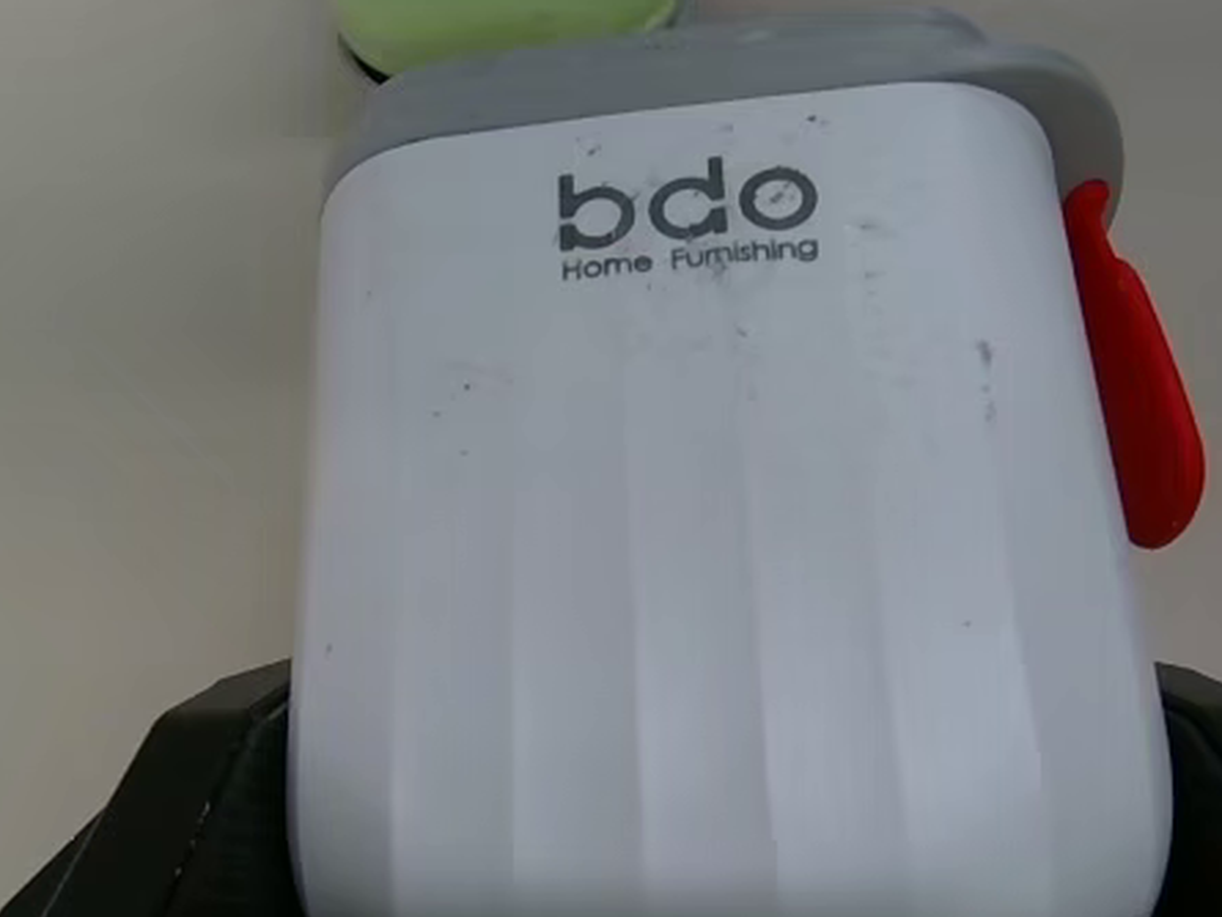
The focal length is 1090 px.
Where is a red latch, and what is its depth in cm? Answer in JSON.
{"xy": [1146, 413], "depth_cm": 9.1}
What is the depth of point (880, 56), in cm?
8.5
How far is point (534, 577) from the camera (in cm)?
7.2
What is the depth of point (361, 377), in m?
0.081
